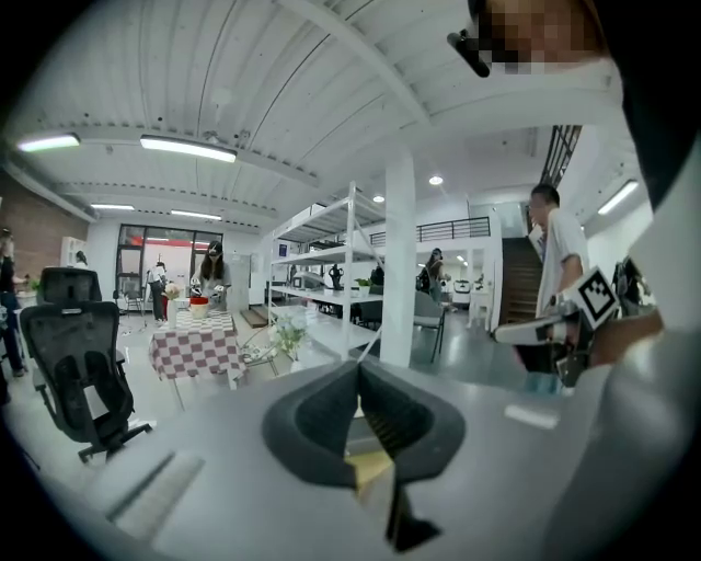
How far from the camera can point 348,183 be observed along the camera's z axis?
88.85 inches

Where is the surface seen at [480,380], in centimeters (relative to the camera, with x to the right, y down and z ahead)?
(124.9, 100.9, 124.4)

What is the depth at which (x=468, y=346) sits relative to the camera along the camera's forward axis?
6.749 ft

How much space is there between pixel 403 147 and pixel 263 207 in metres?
3.516

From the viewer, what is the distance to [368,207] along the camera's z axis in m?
1.459

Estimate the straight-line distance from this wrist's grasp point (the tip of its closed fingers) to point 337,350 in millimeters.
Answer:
1330

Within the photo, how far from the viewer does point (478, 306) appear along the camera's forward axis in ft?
10.178

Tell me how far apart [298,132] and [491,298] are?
407.2 cm

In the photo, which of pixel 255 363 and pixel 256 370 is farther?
pixel 256 370

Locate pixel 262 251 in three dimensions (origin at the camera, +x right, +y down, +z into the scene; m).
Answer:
(-3.003, -0.907, 4.962)

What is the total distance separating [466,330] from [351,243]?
9.765 feet

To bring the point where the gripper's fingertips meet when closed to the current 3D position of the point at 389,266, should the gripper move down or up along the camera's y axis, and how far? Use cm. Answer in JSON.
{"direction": "up", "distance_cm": 16.9}

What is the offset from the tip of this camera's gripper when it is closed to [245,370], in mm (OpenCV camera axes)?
(-861, 672, 957)

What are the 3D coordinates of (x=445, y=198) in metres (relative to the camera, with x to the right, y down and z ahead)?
(3.988, -3.520, 6.283)

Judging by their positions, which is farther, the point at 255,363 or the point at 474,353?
the point at 474,353

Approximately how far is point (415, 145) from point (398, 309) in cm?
172.6

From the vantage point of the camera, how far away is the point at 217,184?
2.330 m

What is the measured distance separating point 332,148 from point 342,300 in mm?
1998

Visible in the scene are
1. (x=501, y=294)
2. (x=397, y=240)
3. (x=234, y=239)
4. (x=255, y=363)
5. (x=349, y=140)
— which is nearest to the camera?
(x=255, y=363)

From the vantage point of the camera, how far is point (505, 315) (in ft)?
7.134

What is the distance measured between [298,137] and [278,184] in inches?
50.93

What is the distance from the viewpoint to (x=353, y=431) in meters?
0.366

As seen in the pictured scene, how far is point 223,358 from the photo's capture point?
1008 millimetres

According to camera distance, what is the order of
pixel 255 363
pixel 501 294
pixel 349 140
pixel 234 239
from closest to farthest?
pixel 255 363
pixel 349 140
pixel 501 294
pixel 234 239

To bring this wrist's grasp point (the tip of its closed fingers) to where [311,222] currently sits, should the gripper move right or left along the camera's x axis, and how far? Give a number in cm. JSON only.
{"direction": "left", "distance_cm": 51.8}

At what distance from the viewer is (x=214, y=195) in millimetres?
2698

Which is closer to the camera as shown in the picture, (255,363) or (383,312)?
(255,363)
